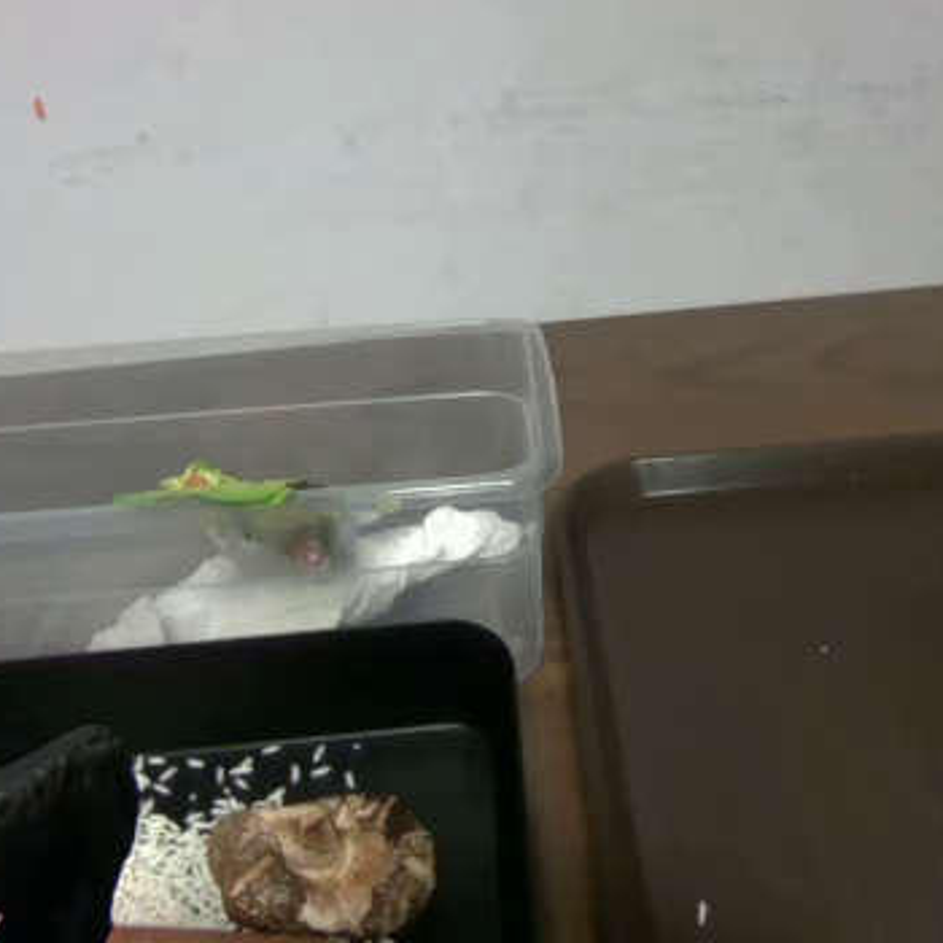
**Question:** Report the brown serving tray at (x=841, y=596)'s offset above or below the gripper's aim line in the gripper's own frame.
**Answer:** 136 mm down

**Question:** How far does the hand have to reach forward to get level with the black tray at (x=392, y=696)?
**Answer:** 166 mm

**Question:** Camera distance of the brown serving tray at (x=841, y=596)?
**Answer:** 357 mm

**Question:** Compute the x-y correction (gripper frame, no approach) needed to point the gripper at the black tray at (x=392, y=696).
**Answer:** 55 mm left; 136 mm down

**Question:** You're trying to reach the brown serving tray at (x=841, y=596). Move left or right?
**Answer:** Right

